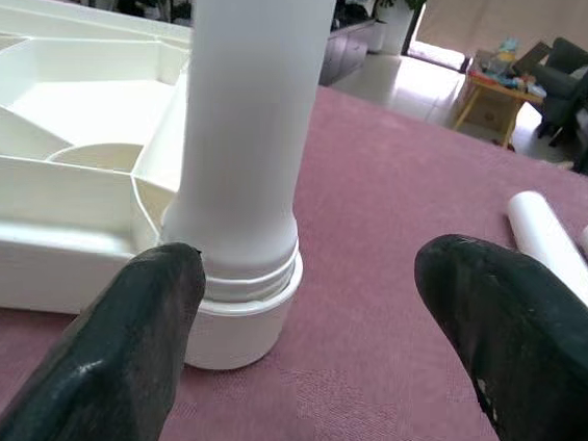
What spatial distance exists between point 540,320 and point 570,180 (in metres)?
0.44

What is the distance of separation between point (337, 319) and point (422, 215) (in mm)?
146

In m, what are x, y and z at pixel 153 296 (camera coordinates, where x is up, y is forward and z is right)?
(-0.013, 0.070, -0.024)

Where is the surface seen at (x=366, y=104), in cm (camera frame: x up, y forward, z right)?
(13.9, 49.8, 8.7)

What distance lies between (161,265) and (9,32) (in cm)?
40.6

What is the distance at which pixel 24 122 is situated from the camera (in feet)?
0.70

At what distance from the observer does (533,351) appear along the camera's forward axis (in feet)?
0.21

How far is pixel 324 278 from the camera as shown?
0.22 metres

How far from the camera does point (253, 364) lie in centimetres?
16.7

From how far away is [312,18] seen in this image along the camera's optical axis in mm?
103

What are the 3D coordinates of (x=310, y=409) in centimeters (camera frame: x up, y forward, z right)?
(-7.1, 15.8, 0.6)

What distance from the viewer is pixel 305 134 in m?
0.13

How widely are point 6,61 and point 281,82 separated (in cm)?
28.5

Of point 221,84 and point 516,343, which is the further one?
point 221,84

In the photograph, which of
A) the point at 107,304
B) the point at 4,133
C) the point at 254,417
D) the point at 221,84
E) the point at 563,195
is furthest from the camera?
the point at 563,195

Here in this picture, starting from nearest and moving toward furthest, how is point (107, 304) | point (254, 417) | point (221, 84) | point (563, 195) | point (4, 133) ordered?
point (107, 304) → point (221, 84) → point (254, 417) → point (4, 133) → point (563, 195)

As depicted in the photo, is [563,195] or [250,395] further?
[563,195]

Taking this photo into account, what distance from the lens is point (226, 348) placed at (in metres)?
0.15

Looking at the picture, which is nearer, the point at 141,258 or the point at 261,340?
the point at 141,258

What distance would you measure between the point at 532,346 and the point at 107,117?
304mm

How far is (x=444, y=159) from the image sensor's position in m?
0.42

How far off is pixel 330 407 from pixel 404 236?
0.15 meters

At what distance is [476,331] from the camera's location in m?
0.08
